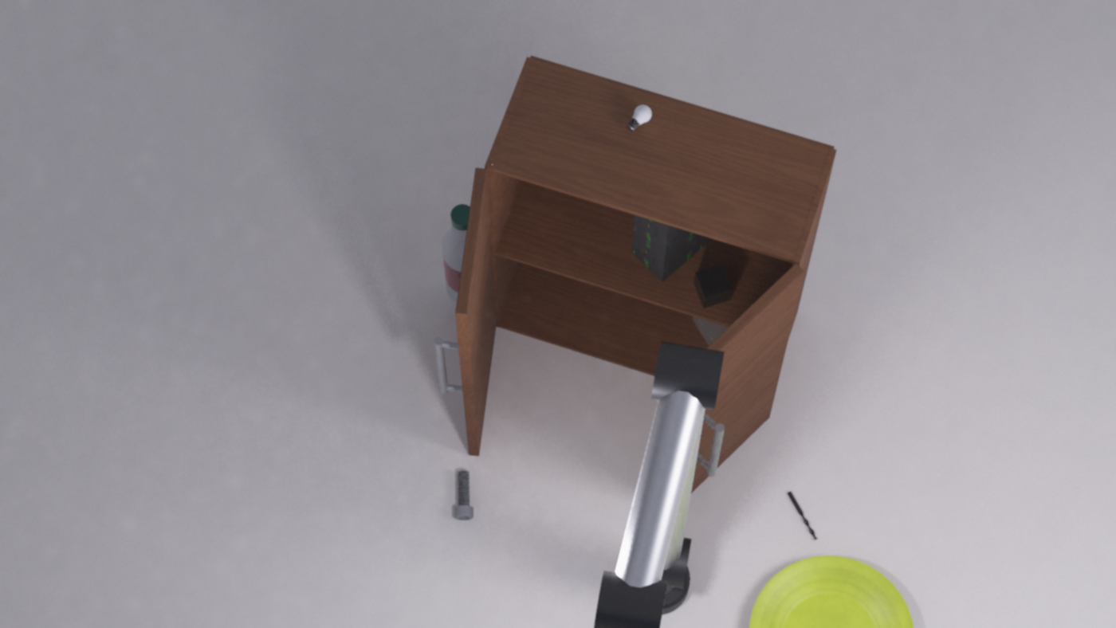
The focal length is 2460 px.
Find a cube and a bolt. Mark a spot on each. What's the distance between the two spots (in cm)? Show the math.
Cube: pixel (713, 285), depth ≈ 304.5 cm
Bolt: pixel (463, 497), depth ≈ 322.2 cm
Gap across the image ≈ 42.0 cm
Depth gap = 322.2 - 304.5 = 17.7 cm
Total distance = sqrt(gap across the image^2 + depth gap^2) = sqrt(42.0^2 + 17.7^2) = 45.6 cm
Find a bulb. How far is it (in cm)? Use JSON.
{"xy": [639, 117], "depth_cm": 288.1}
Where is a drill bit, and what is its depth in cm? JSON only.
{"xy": [801, 513], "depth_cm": 322.9}
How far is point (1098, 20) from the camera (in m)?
3.517
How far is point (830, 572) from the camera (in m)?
3.188
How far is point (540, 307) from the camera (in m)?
3.337
